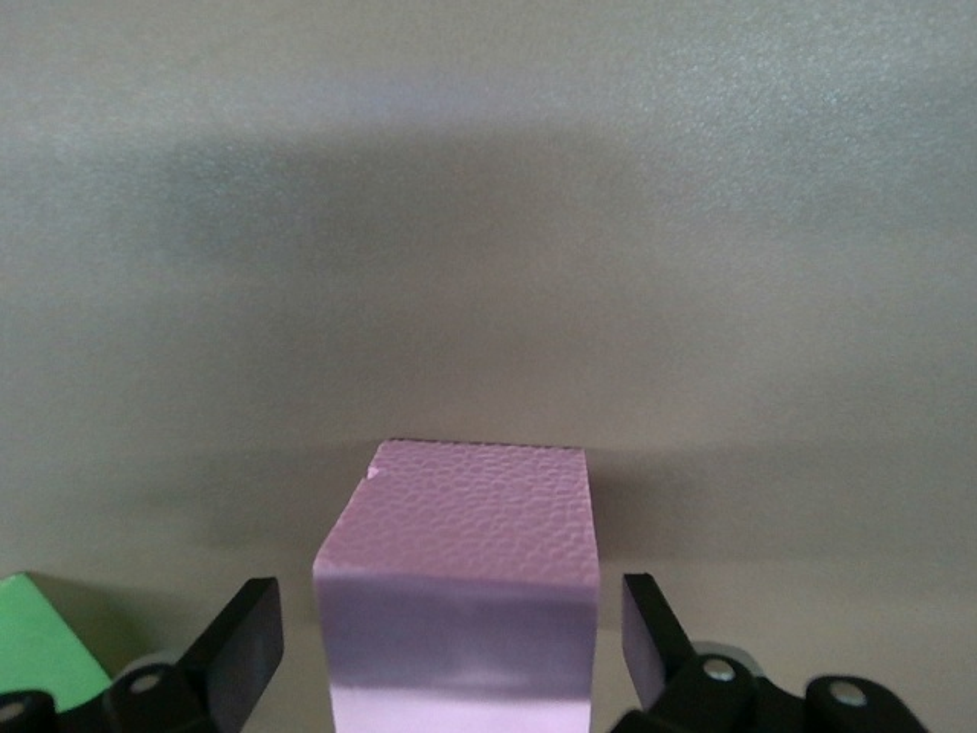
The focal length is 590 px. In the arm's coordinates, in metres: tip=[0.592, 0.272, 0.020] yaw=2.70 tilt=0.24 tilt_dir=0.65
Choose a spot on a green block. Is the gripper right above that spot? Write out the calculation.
Green block: at (41, 655)
Where the gripper would land: (453, 584)
Error right in the image ~ -0.146 m
Error up in the image ~ -0.047 m
Image right, in the arm's axes = (cos(yaw), sin(yaw)) = (cos(2.70), sin(2.70)) = (-0.904, 0.427)
Image up, in the arm's axes = (-sin(yaw), cos(yaw)) = (-0.427, -0.904)
Move = error right * image right + error up * image up = -0.146 * (-0.904, 0.427) + (-0.047) * (-0.427, -0.904) = (0.152, -0.020) m
New position = tip + move = (0.592, 0.272) + (0.152, -0.020) = (0.744, 0.252) m
Length of the move = sqrt(0.152**2 + (-0.020)**2) = 0.153 m
Lined up (within 0.02 m)? 0.153 >= 0.02, so no
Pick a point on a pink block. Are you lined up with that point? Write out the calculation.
Pink block: at (455, 571)
Where the gripper would land: (453, 584)
Error right in the image ~ 0.007 m
Error up in the image ~ 0.031 m
Image right, in the arm's axes = (cos(yaw), sin(yaw)) = (cos(2.70), sin(2.70)) = (-0.904, 0.427)
Image up, in the arm's axes = (-sin(yaw), cos(yaw)) = (-0.427, -0.904)
Move = error right * image right + error up * image up = 0.007 * (-0.904, 0.427) + 0.031 * (-0.427, -0.904) = (-0.020, -0.025) m
New position = tip + move = (0.592, 0.272) + (-0.020, -0.025) = (0.572, 0.247) m
Length of the move = sqrt((-0.020)**2 + (-0.025)**2) = 0.032 m
Lined up (within 0.02 m)? 0.032 >= 0.02, so no
